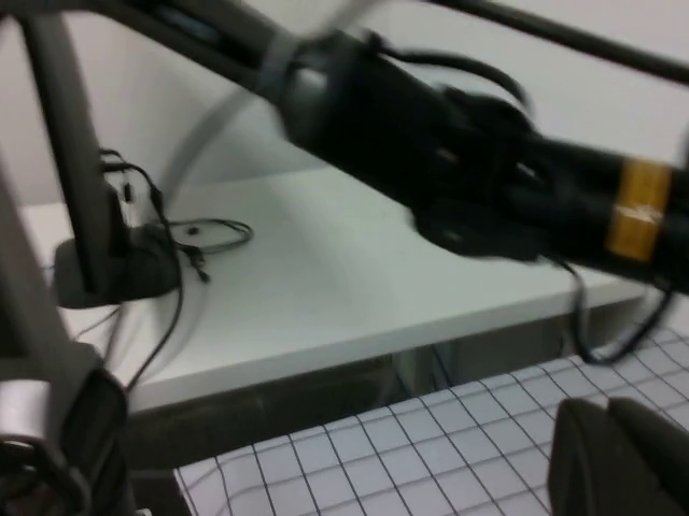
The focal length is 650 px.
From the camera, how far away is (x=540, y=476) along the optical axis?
0.570 meters

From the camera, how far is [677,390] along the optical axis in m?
0.647

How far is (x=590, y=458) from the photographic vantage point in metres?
0.090

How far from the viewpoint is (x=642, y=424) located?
100 millimetres

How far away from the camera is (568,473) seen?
0.104 m

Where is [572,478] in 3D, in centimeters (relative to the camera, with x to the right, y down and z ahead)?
(3.7, 3.3, 10.2)

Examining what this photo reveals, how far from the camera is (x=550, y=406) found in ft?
2.096

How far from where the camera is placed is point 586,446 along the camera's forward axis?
0.093m

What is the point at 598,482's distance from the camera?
0.276 ft

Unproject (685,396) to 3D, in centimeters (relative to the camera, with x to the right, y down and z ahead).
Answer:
(34.1, 12.8, 64.1)

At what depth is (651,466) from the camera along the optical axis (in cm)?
8.8
